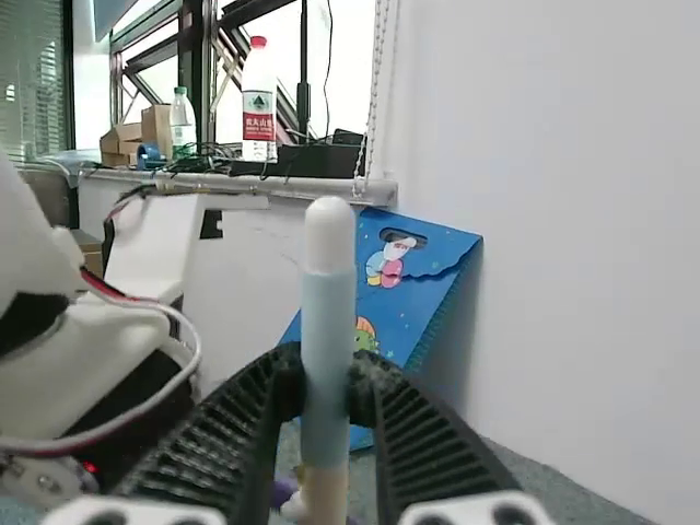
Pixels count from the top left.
Looking at this photo, what's the depth of the point at column 112, row 112?
about 200.0 centimetres
what depth is the point at column 252, row 26 at
about 124.6 centimetres
farther from camera: the point at column 338, row 76 or the point at column 524, row 41?
the point at column 338, row 76
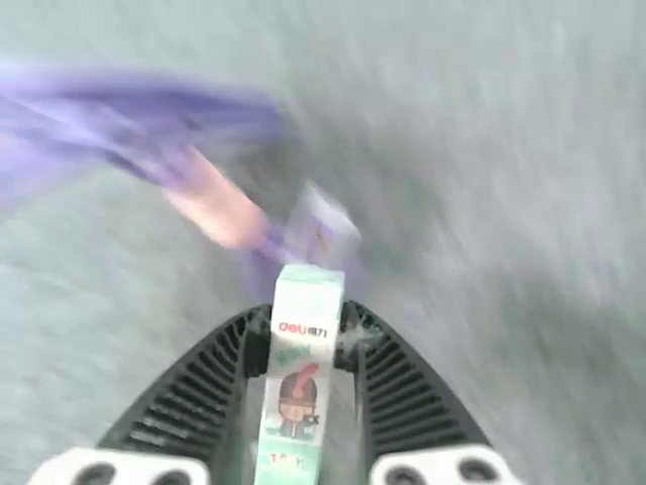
Looking at this photo, what's the depth of the point at column 525, row 208?
about 25.0 centimetres
what depth is the point at column 537, row 28 at
about 28.3 centimetres
farther from camera: the point at column 512, row 219 or the point at column 483, row 39?
the point at column 483, row 39
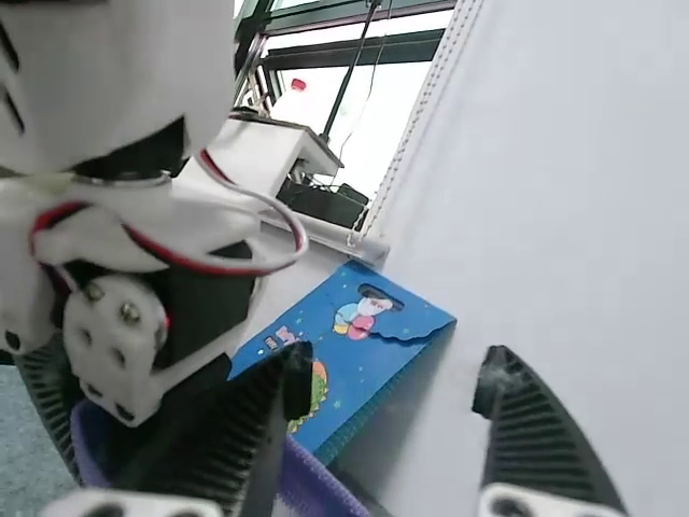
Looking at this photo, what's the depth of the point at column 374, row 404?
about 49.4 centimetres
what depth is the point at column 261, row 55 at
about 142.1 centimetres
farther from camera: the point at column 524, row 81 or the point at column 388, row 53?
the point at column 388, row 53
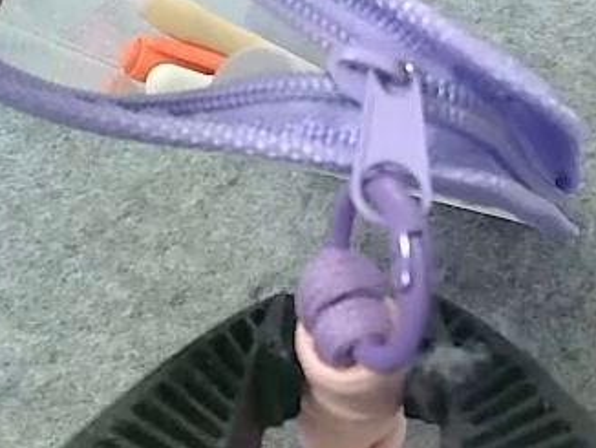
Looking at this photo, what's the depth of the point at column 275, row 324?
about 12.3 centimetres
what depth is the point at column 370, row 346 at
about 11.1 centimetres
farther from camera: the point at column 516, row 366 or the point at column 536, row 317?
the point at column 536, row 317
